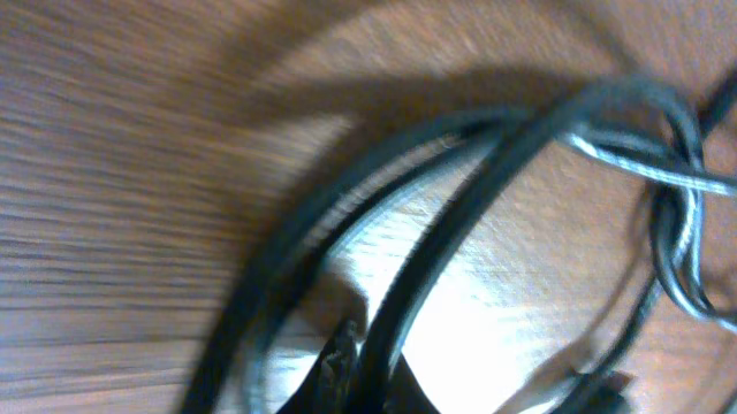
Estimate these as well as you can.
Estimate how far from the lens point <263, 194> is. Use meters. 0.076 meters.
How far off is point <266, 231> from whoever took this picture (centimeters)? 7.9 centimeters.
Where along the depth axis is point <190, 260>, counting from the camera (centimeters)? 7.5 centimeters.
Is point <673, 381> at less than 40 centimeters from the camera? Yes.
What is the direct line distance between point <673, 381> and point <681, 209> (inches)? 5.6 inches.
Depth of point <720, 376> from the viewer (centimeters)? 24.3 centimeters.
